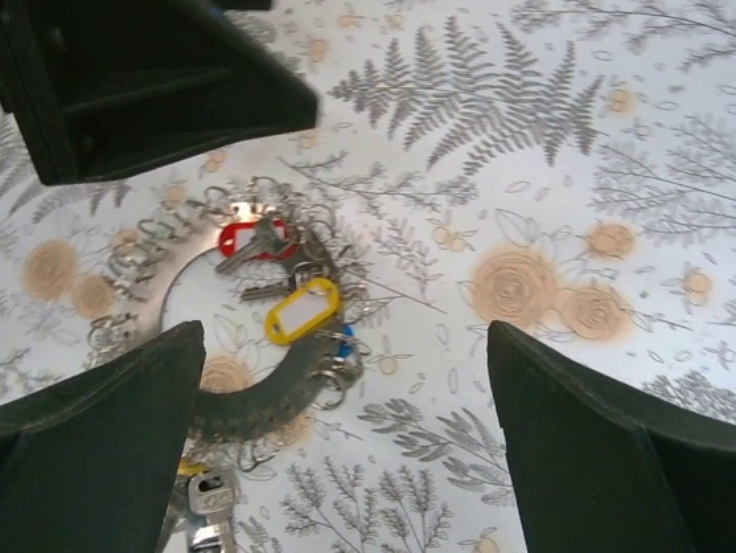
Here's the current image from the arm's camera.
<question>Say the depth of the red-headed key. If something is missing from the image, reply not visible.</question>
<answer>30.8 cm</answer>
<question>Are the camera and the small blue-tagged key less than 50 cm apart? Return a boolean. If something is missing from the image, reply not visible.</question>
<answer>true</answer>
<question>depth of the yellow-tagged key at pixel (301, 308)
If something is missing from the image, reply not visible.</question>
<answer>29.1 cm</answer>
<question>distance from camera to the spot at (373, 322)?</question>
<answer>28.6 cm</answer>
<question>Let me know the depth of the spot at (246, 532).</question>
<answer>27.3 cm</answer>
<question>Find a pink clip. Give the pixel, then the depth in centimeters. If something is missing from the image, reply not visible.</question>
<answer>not visible</answer>
